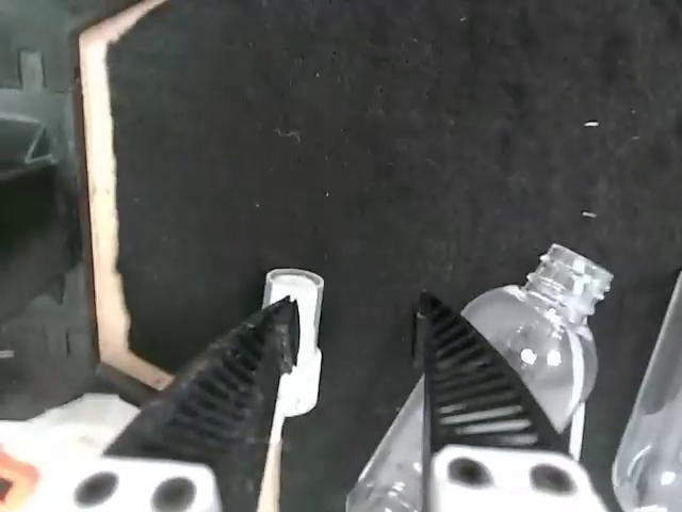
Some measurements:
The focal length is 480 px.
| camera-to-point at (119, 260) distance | 150 mm |
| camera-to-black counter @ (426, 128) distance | 144 mm |
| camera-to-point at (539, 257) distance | 159 mm |
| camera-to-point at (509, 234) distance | 156 mm |
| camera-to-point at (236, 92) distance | 137 mm |
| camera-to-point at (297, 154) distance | 143 mm |
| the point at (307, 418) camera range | 171 mm |
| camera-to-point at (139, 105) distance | 136 mm |
